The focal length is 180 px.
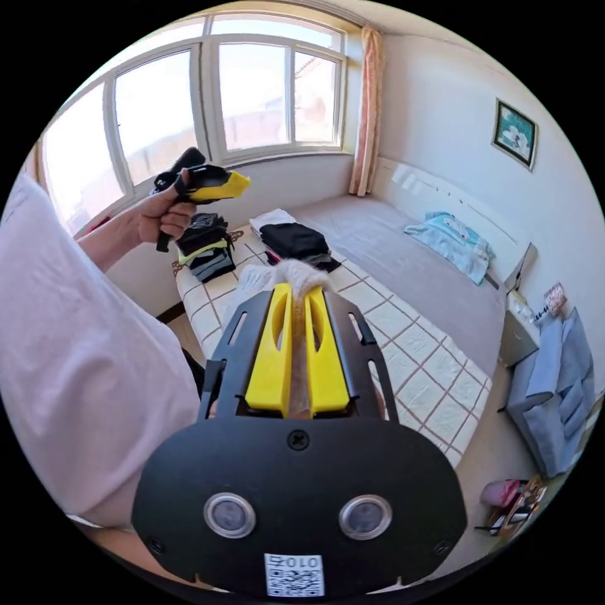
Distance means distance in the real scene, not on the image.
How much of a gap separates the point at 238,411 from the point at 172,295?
1626 mm

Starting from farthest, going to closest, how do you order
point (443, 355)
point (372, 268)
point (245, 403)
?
point (372, 268) → point (443, 355) → point (245, 403)

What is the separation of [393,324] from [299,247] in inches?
21.29

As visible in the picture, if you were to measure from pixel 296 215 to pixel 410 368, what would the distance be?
1.334m

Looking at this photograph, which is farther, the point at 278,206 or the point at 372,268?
the point at 278,206

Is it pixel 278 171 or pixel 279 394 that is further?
pixel 278 171

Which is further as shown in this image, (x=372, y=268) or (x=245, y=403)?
(x=372, y=268)

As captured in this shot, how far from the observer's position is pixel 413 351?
0.656m

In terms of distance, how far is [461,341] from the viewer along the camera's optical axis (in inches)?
26.45

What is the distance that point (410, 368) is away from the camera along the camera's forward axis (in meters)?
0.611

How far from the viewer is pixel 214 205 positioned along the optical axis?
3.332ft

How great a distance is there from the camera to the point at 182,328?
135.1 cm

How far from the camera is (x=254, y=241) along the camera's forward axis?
108.9 centimetres

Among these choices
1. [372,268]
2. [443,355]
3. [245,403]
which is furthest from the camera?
[372,268]

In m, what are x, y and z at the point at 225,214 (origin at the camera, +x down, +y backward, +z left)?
(-0.683, -1.110, 0.563)

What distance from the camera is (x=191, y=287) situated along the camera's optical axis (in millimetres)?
882

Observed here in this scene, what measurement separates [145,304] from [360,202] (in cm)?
221.8

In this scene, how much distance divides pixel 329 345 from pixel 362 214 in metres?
1.647

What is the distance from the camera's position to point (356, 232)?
1.193 meters

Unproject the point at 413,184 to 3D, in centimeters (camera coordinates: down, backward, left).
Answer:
(-127.2, -133.8, -112.3)

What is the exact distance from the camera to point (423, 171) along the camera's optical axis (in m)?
1.195

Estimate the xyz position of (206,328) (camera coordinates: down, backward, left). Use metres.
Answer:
(0.090, -0.735, 0.443)

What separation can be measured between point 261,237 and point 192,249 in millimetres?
367
